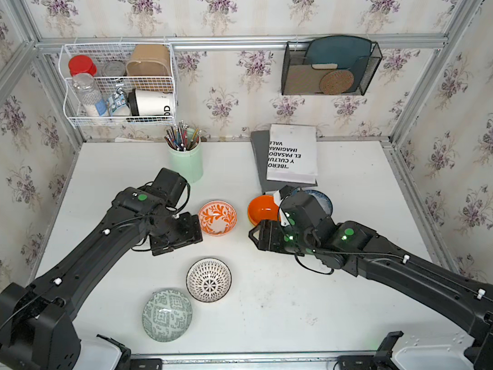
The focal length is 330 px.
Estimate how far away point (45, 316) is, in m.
0.400
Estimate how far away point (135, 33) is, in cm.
97.3
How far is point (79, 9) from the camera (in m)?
0.909
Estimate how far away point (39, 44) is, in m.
0.945
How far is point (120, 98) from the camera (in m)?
0.940
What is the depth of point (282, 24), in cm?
95.7
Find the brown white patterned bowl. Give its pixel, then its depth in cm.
(209, 280), 87.7 cm
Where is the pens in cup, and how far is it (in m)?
(181, 137), 1.042 m
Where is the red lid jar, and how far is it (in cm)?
(79, 64), 93.0 cm
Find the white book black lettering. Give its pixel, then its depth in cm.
(292, 157), 106.8 cm
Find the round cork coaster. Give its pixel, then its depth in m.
(332, 82), 0.990 m
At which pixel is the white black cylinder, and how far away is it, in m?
(141, 102), 0.937 m
